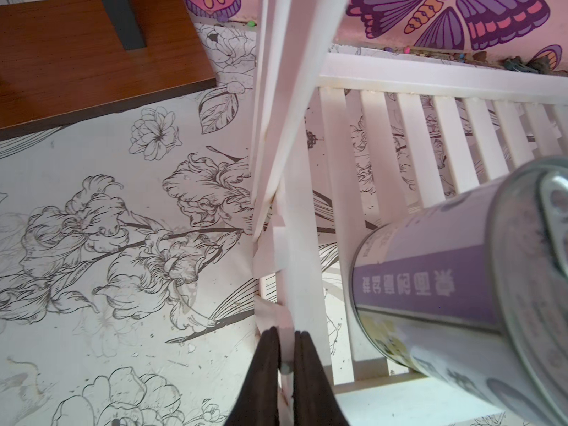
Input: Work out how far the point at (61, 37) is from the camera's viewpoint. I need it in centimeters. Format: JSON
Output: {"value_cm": 26.6}
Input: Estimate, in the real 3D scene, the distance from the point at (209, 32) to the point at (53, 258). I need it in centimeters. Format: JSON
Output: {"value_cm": 30.7}
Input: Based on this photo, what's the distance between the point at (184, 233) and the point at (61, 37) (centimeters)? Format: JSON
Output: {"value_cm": 24.9}
